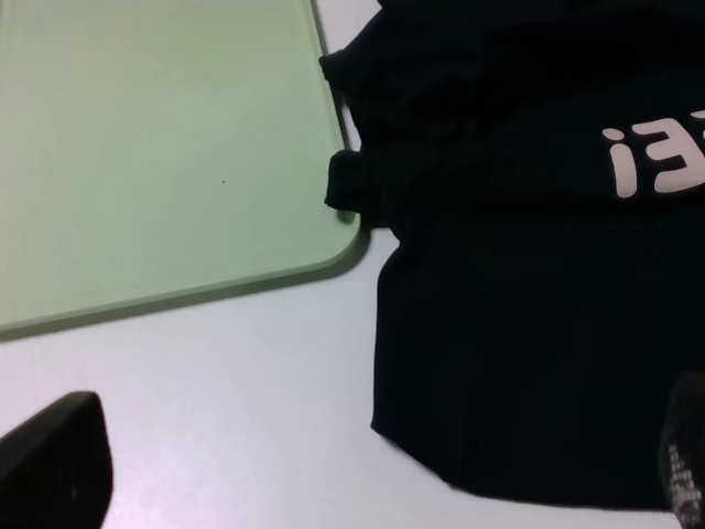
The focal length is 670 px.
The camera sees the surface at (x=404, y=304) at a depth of 39.7 cm.
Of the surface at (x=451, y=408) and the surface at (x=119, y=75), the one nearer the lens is the surface at (x=451, y=408).
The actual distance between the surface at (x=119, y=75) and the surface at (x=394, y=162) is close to 24.2 cm.
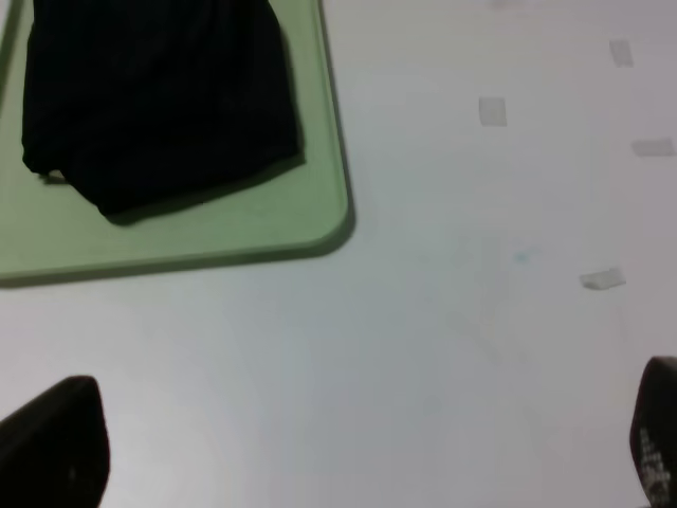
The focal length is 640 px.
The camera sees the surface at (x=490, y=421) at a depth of 37.7 cm.
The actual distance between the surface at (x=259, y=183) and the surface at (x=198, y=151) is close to 4.8 cm.
